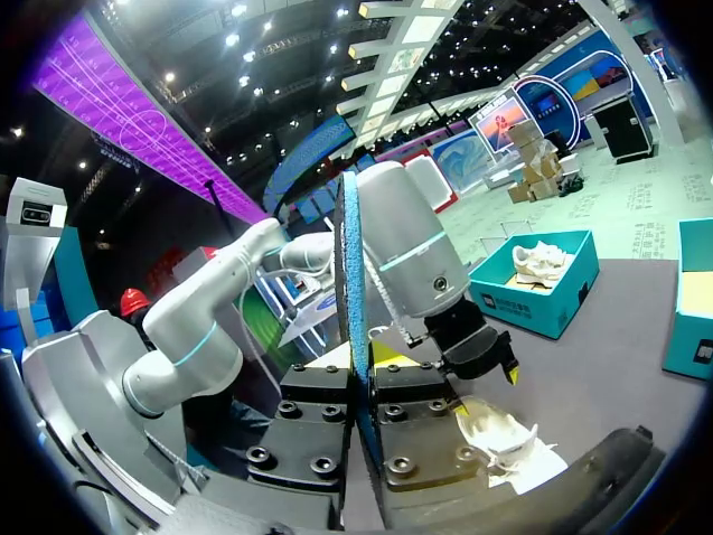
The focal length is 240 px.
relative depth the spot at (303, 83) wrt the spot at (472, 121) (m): -0.99
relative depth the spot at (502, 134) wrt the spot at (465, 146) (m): -1.39
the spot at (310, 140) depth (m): 7.33
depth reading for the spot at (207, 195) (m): 7.10
